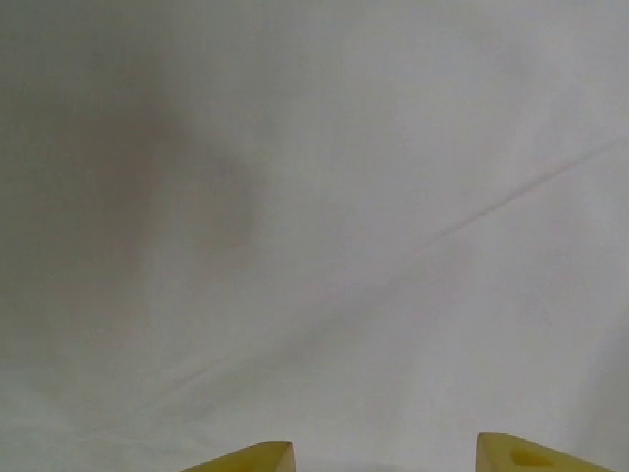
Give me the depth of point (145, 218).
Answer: about 11.8 cm
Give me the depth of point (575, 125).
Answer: about 17.1 cm
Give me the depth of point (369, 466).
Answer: about 18.0 cm
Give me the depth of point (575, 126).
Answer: about 17.1 cm
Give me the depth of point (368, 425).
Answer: about 17.2 cm
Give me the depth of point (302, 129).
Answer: about 12.7 cm
